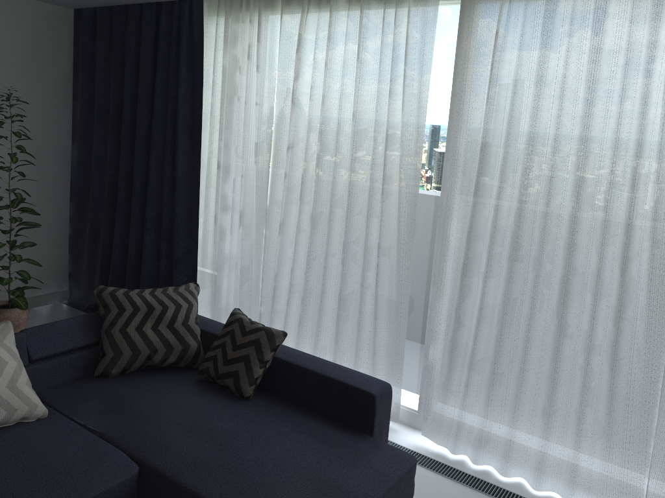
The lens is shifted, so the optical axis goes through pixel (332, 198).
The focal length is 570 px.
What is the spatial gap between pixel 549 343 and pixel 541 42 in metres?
1.48

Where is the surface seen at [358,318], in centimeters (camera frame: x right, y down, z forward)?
(16, 73, 350)

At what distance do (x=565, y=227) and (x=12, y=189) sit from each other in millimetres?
3772

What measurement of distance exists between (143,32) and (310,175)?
6.00 feet

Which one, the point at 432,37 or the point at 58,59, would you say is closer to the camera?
the point at 432,37

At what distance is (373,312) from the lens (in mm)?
3451

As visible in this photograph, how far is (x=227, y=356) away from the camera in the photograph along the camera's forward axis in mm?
3022

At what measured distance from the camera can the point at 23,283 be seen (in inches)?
190

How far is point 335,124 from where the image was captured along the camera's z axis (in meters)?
3.57

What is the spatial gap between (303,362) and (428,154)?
136cm

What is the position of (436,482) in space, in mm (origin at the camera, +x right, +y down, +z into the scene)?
(522, 1438, 2891)

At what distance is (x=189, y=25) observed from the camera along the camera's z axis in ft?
13.5

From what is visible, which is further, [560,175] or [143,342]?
[143,342]

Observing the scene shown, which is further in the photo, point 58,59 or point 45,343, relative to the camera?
point 58,59

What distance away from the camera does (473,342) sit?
119 inches

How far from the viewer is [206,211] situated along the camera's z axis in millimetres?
4195

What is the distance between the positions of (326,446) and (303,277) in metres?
1.36

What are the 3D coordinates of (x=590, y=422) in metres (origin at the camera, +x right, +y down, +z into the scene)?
(1.24, 1.08, 2.75)

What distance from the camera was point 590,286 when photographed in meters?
2.72

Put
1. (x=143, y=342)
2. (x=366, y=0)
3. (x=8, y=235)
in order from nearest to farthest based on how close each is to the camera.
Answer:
(x=143, y=342), (x=366, y=0), (x=8, y=235)

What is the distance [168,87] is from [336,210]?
167 cm

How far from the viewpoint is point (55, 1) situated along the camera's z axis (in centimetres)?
457

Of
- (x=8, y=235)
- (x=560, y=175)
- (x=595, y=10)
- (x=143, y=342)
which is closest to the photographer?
(x=595, y=10)
